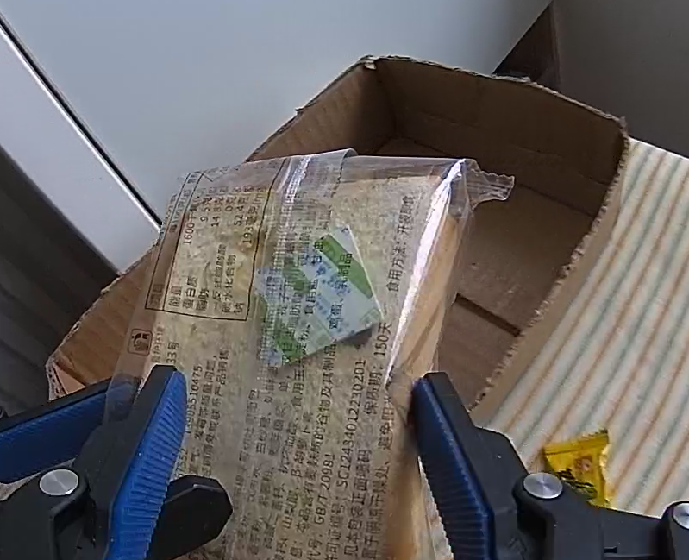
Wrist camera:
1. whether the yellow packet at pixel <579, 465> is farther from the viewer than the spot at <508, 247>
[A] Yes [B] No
[B] No
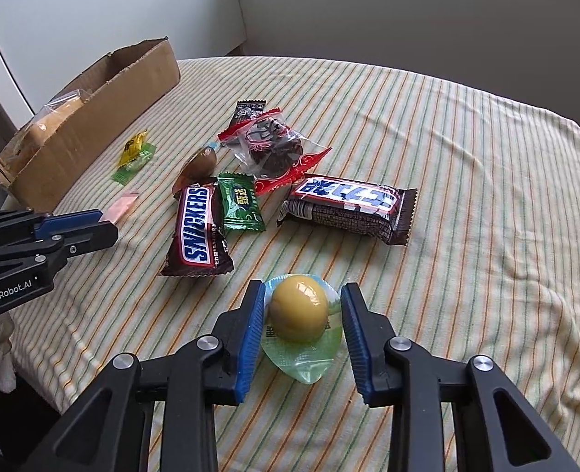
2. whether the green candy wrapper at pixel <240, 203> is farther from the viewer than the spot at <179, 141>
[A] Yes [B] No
[B] No
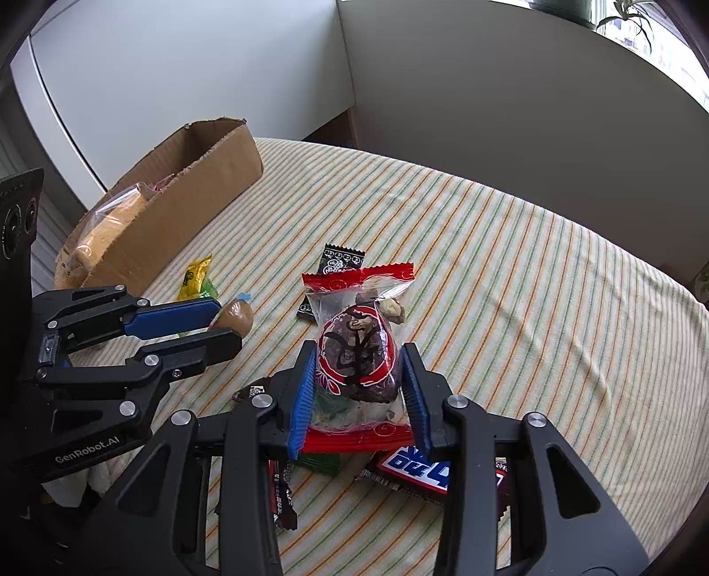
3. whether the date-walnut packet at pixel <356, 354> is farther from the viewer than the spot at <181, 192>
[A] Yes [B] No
[B] No
